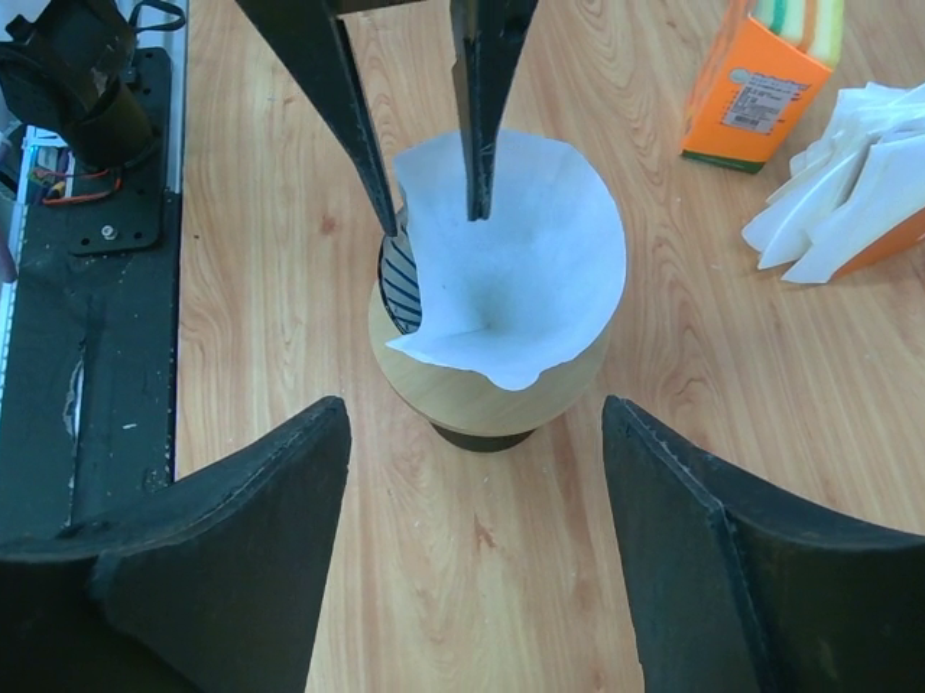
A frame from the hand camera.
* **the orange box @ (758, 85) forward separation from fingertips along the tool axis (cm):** 32.5
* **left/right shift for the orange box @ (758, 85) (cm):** right by 19.7
